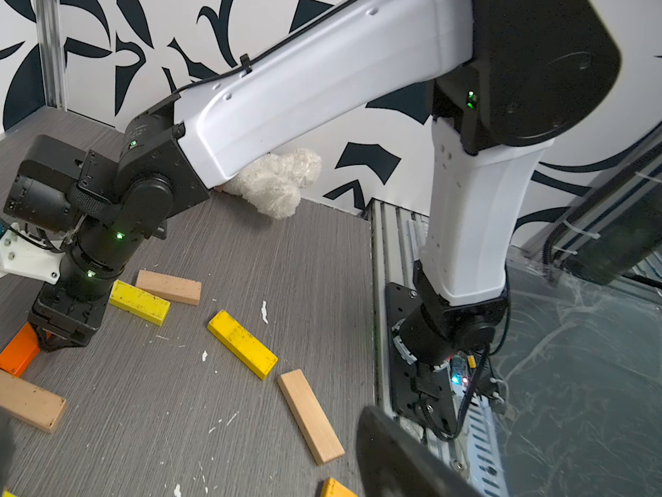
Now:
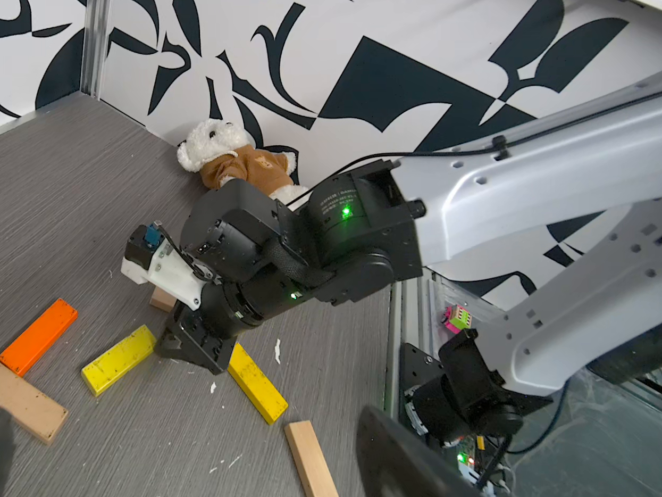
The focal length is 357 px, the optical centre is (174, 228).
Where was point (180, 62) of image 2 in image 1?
[135, 58]
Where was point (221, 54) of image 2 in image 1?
[172, 42]
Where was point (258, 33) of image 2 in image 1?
[202, 15]
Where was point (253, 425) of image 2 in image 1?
[247, 383]
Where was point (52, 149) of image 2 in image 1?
hidden
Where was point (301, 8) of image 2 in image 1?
out of view
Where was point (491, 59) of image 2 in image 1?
out of view
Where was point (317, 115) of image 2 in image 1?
hidden
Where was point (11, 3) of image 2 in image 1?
out of view
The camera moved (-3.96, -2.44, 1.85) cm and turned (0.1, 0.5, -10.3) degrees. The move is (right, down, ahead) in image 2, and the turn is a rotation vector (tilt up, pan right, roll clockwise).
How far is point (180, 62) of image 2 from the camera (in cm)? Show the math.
In image 1: (135, 58)
Lens distortion: small, but non-square pixels can throw off triangulation
Depth by eye ≈ 73.0 cm
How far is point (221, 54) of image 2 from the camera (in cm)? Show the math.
In image 1: (172, 42)
Lens distortion: small, but non-square pixels can throw off triangulation
Depth by eye ≈ 68.2 cm
